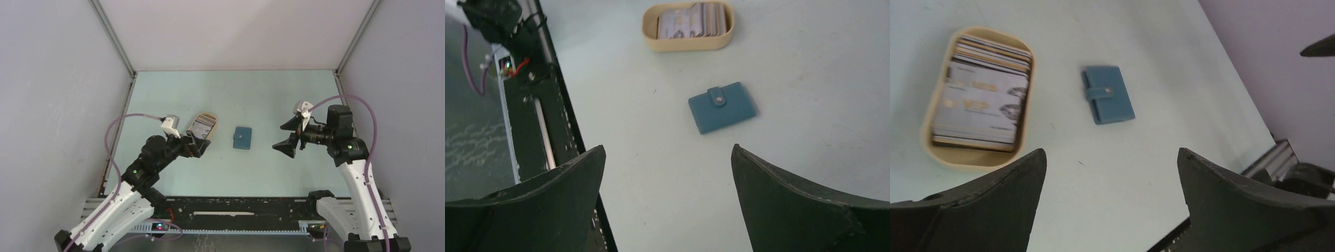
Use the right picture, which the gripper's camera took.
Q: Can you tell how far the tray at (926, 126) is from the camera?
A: Its depth is about 24.0 cm.
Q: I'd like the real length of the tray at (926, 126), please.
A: Estimated 18.5 cm.
